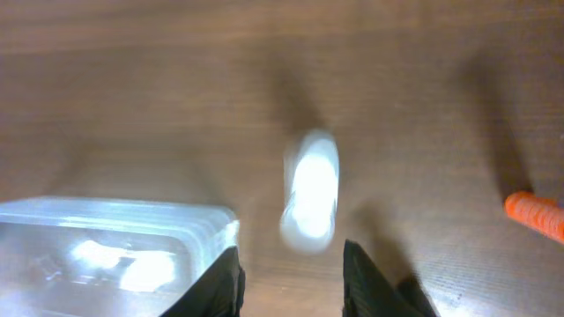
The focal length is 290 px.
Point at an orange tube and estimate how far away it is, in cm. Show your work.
Position in the image: (530, 210)
Opposite edges: (531, 227), (546, 198)
Apparent size = √((546 - 531)² + (227 - 198)²) = 33 px
Physical size ≈ 2.7 cm
Distance = focal length · physical size / apparent size = 290 · 2.7 / 33 = 23.7 cm
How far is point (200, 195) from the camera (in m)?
0.336
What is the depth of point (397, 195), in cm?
28.9
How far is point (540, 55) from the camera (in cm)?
25.2
